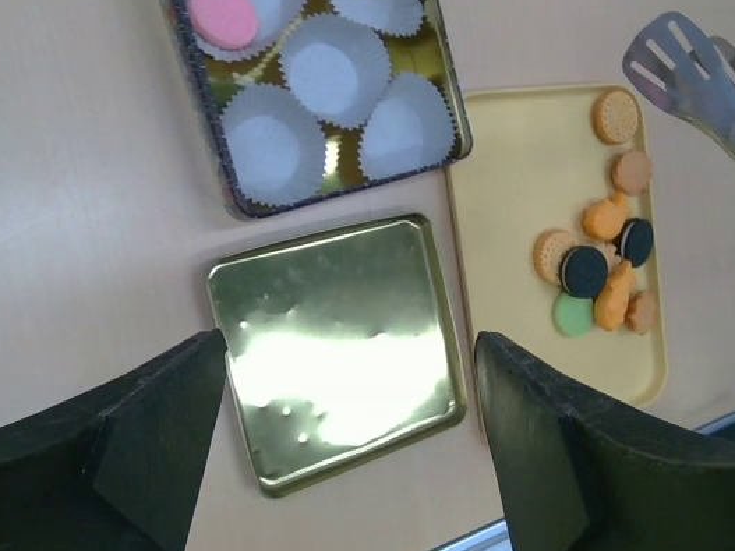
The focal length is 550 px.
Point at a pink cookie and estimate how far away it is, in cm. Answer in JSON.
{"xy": [222, 11], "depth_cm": 33.6}
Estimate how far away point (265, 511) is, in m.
0.388
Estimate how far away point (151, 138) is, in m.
0.343
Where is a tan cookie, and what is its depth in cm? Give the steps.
Location: (615, 109)
Endpoints: (604, 93), (627, 139)
Apparent span = √((627 - 604)² + (139 - 93)²) = 51 px
Actual span ≈ 4.8 cm
Depth = focal length × actual span / apparent span = 550 × 4.8 / 51 = 51.8 cm
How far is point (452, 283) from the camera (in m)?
0.441
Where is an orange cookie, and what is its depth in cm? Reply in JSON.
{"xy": [632, 169], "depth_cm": 49.7}
